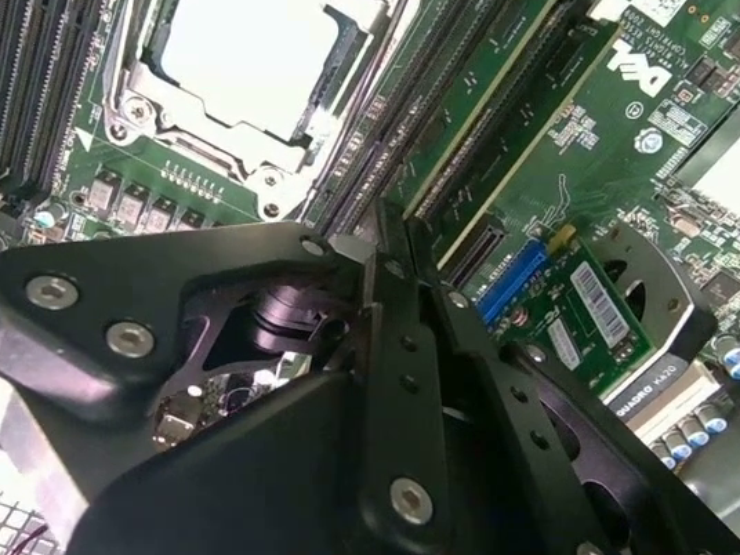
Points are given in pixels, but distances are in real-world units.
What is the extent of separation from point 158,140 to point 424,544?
0.15 meters

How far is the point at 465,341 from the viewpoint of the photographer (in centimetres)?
11.6

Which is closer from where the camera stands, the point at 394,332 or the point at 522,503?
the point at 522,503

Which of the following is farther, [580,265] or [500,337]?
[500,337]

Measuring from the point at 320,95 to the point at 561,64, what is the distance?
0.07 metres

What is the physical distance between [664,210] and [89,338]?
0.18m

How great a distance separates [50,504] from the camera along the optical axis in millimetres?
64

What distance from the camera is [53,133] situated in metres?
0.17

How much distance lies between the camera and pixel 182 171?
0.599ft

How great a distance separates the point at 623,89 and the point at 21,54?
18.4cm

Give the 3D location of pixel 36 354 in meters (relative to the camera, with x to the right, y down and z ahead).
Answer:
(-0.041, 0.009, 0.065)

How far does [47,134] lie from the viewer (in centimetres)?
17.5

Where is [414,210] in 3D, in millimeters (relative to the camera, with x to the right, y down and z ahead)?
(14, -22, 179)

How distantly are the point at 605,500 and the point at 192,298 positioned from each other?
0.275ft

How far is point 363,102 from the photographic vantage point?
0.17 m

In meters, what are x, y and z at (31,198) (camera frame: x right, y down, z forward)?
(-0.118, -0.028, 0.184)

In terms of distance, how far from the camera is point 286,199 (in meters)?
0.18

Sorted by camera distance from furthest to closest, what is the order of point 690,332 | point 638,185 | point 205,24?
1. point 638,185
2. point 205,24
3. point 690,332

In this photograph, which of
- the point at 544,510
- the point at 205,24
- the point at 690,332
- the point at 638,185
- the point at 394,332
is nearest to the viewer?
the point at 544,510

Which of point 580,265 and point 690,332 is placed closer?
point 690,332

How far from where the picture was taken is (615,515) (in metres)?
0.10

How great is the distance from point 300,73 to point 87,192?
0.293 feet

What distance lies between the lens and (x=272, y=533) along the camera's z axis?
0.200 ft
